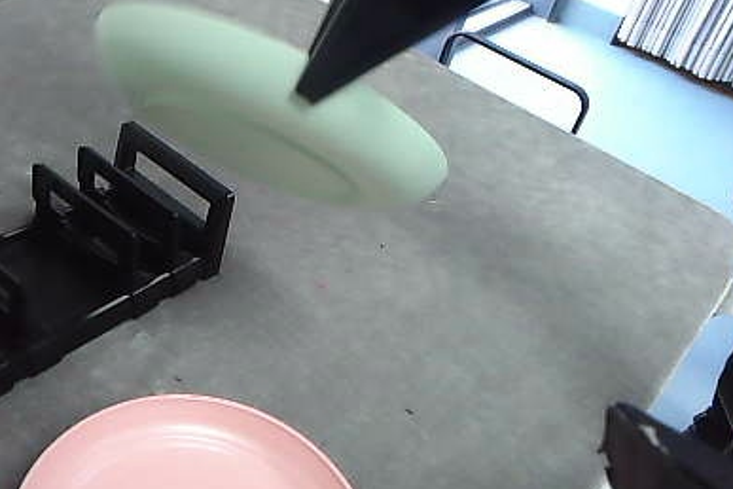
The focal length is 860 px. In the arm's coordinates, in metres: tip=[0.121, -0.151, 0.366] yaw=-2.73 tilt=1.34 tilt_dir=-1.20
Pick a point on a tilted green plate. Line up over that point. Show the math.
Tilted green plate: at (269, 105)
Where the gripper would land: below the image
Offset right in the image ≈ 0.007 m
Offset up in the image ≈ 0.289 m
Image right, in the arm's axes = (cos(yaw), sin(yaw)) = (cos(-2.73), sin(-2.73)) = (-0.916, -0.400)
Image up, in the arm's axes = (-sin(yaw), cos(yaw)) = (0.400, -0.916)
Move = offset right · image right + offset up · image up = 0.007 · (-0.916, -0.400) + 0.289 · (0.400, -0.916) = (0.109, -0.268) m
Target = tip + move = (0.121, -0.151) + (0.109, -0.268) = (0.230, -0.419) m
Distance to move = √(0.109² + (-0.268)²) = 0.289 m
Lined up before moving (within 0.02 m)? 0.289 ≥ 0.02, so no
